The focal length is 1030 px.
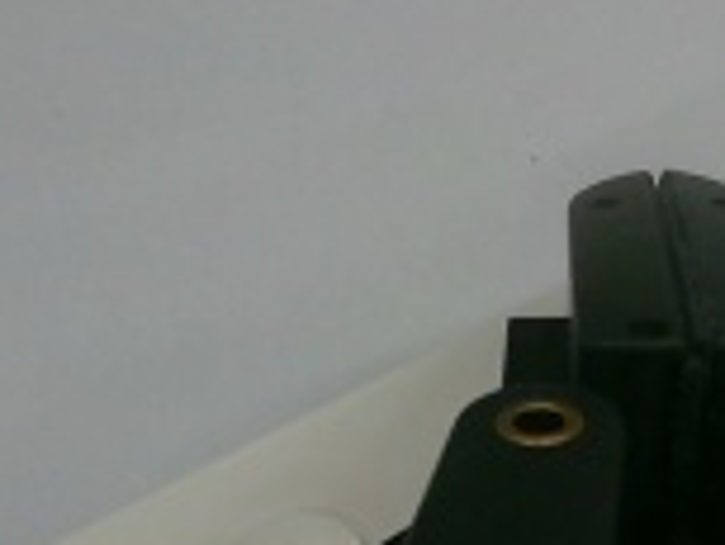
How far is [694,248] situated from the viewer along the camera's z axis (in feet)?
0.302

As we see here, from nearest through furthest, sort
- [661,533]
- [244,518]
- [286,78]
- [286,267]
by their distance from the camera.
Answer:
[661,533]
[244,518]
[286,267]
[286,78]

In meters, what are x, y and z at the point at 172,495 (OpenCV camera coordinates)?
(-0.018, 0.022, 0.108)

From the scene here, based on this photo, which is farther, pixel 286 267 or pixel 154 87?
pixel 154 87

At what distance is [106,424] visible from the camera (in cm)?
15.1

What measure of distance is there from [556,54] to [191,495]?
10.5 centimetres

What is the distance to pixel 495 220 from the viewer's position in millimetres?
159

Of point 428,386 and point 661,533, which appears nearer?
point 661,533

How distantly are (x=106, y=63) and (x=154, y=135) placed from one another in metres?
0.019

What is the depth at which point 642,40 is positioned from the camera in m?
0.176

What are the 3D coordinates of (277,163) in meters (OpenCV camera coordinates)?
(-0.013, -0.017, 0.173)

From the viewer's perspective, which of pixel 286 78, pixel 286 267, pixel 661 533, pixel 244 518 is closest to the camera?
pixel 661 533

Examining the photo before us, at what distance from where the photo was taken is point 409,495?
0.336 ft

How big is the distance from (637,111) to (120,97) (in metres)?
0.087

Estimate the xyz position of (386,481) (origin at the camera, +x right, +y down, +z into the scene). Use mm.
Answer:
(3, 21, 104)

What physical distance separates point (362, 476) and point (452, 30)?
0.102 meters

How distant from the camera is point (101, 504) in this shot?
0.144m

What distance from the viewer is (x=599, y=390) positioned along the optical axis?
0.081 meters

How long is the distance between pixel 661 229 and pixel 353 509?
1.61 inches

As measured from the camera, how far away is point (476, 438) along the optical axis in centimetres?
7.4

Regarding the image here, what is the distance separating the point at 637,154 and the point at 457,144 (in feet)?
0.096

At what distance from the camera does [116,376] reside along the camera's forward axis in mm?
155
